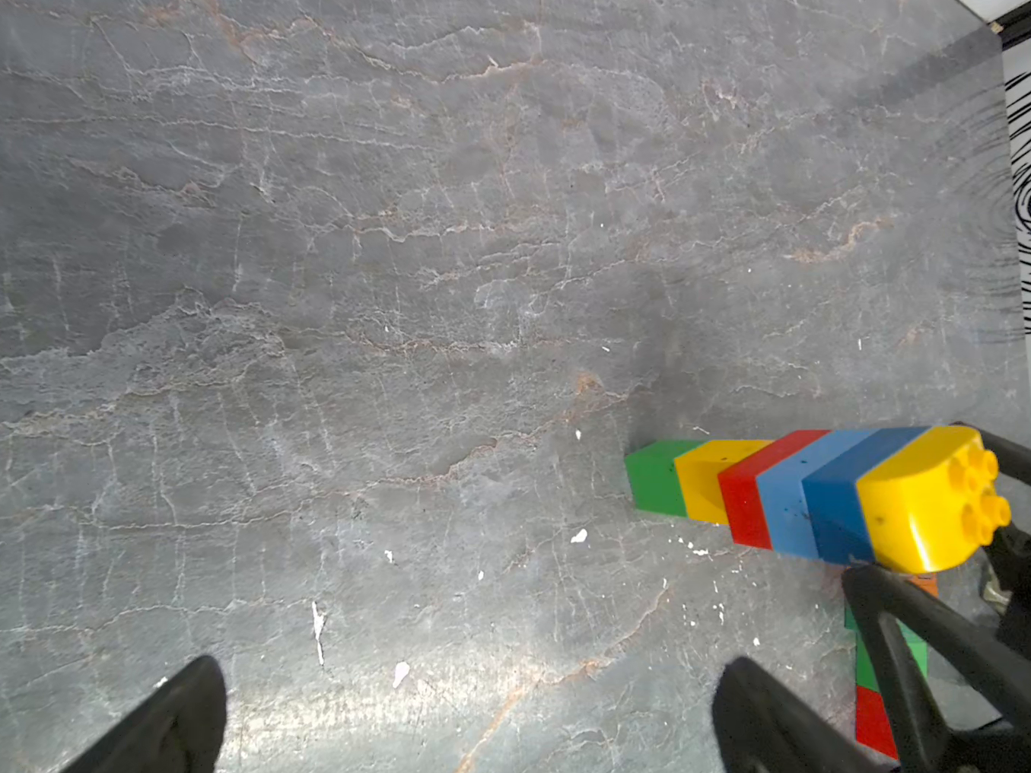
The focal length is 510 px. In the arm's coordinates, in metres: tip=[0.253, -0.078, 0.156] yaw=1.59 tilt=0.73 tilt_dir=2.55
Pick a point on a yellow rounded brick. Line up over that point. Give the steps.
Yellow rounded brick: at (933, 507)
Spot straight below the gripper: (322, 542)
Error right in the image ≈ 0.172 m
Error up in the image ≈ 0.020 m
Image right, in the arm's axes = (cos(yaw), sin(yaw)) = (cos(1.59), sin(1.59)) = (-0.019, 1.000)
Image up, in the arm's axes = (-sin(yaw), cos(yaw)) = (-1.000, -0.019)
Move = error right × image right + error up × image up = 0.172 × (-0.019, 1.000) + 0.020 × (-1.000, -0.019) = (-0.023, 0.172) m
Target = tip + move = (0.253, -0.078) + (-0.023, 0.172) = (0.230, 0.094) m
Distance to move = √((-0.023)² + 0.172²) = 0.174 m
Lined up before the move (within 0.02 m)? 0.174 ≥ 0.02, so no
